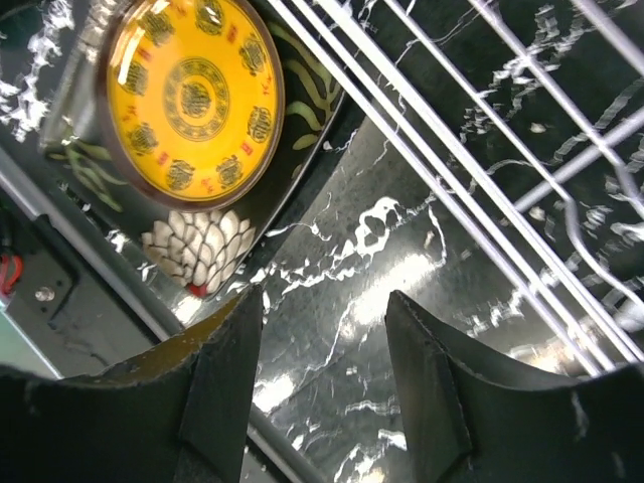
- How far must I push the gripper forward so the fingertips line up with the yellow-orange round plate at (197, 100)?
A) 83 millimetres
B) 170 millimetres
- B
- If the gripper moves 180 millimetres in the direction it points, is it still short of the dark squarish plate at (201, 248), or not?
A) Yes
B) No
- B
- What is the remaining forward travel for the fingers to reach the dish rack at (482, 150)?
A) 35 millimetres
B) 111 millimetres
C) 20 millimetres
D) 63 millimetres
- B
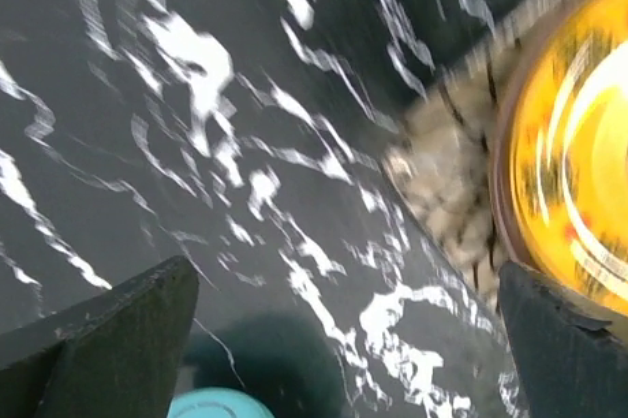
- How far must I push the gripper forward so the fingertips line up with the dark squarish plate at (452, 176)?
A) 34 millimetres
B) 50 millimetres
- B
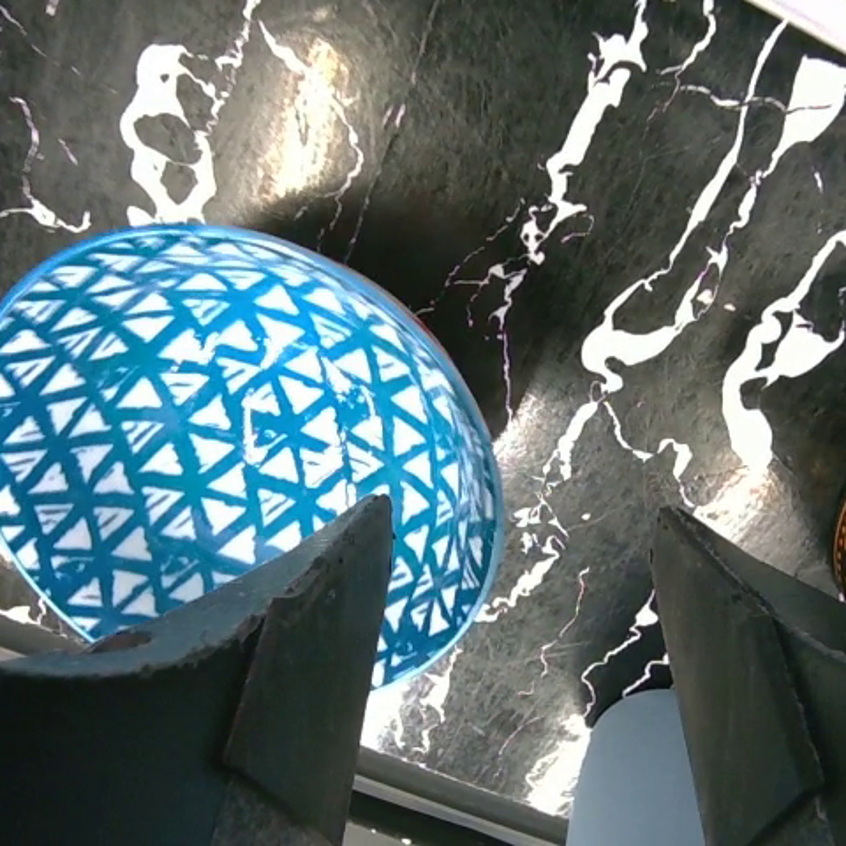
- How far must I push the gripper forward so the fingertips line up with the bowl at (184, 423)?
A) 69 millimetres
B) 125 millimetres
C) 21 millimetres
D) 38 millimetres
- D
